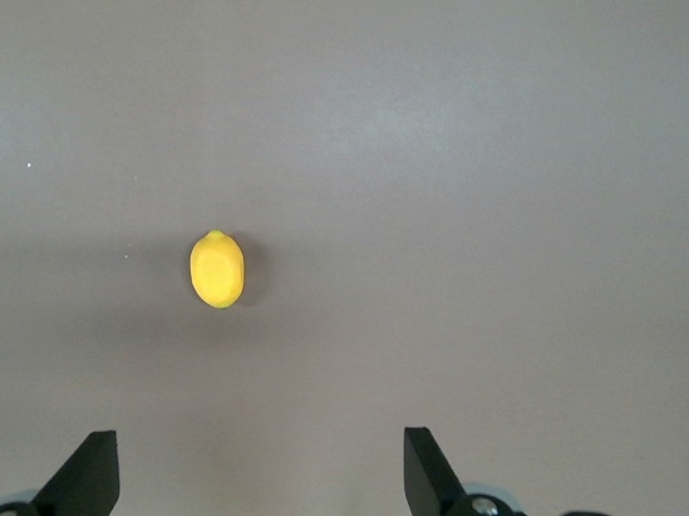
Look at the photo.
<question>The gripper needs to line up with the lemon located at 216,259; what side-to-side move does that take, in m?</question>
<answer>0.07 meters to the left.</answer>
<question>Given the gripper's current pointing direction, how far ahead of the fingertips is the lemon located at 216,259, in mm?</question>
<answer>383 millimeters.</answer>
